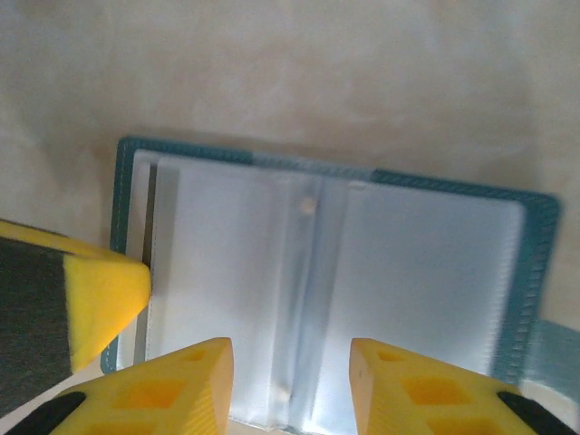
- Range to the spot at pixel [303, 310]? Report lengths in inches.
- Close to 4.9 inches.
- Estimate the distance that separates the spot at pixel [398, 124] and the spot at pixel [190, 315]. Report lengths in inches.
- ~4.1 inches
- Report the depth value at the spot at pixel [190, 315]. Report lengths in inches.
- Looks like 5.3 inches.
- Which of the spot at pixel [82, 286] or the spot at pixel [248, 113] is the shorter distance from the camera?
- The spot at pixel [82, 286] sits closer.
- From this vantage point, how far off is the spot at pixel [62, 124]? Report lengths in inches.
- Estimated at 6.2 inches.
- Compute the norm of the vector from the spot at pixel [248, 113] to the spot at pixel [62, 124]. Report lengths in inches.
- Roughly 3.5 inches in a straight line.
